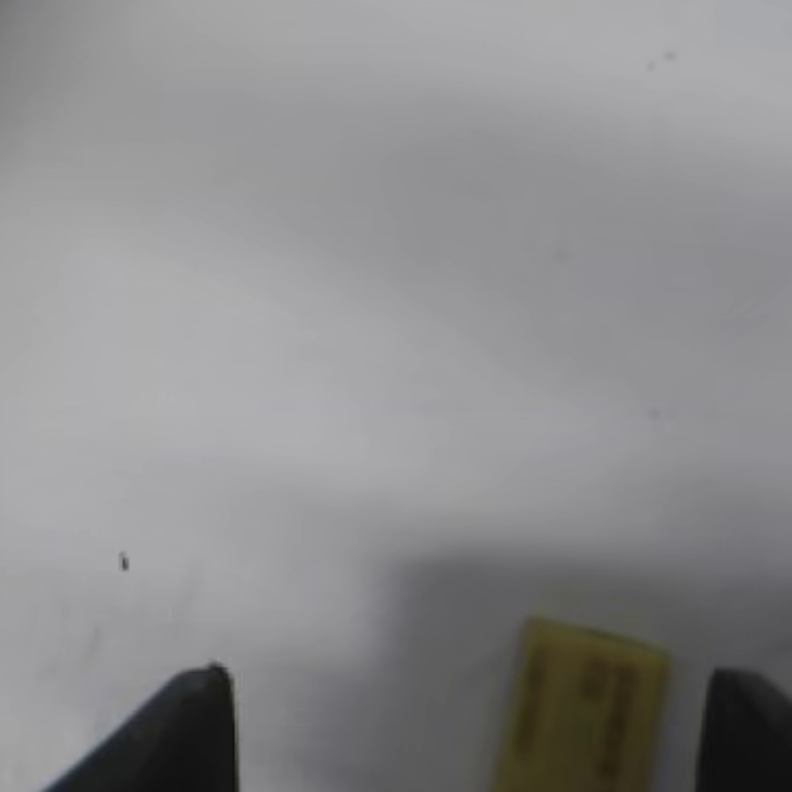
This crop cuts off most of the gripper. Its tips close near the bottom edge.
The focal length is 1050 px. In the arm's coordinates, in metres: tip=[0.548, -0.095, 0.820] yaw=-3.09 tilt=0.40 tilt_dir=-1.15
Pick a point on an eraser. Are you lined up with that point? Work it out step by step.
Eraser: at (580, 745)
Spot straight below the gripper: (498, 699)
Error right in the image ≈ 0.013 m
Error up in the image ≈ -0.005 m
Image right, in the arm's axes = (cos(yaw), sin(yaw)) = (cos(-3.09), sin(-3.09)) = (-0.999, -0.052)
Image up, in the arm's axes = (-sin(yaw), cos(yaw)) = (0.052, -0.999)
Move = error right × image right + error up × image up = 0.013 × (-0.999, -0.052) + (-0.005) × (0.052, -0.999) = (-0.013, 0.004) m
Target = tip + move = (0.548, -0.095) + (-0.013, 0.004) = (0.535, -0.091) m
Distance to move = √((-0.013)² + 0.004²) = 0.014 m
Lined up (within 0.02 m)? 0.014 < 0.02, so yes
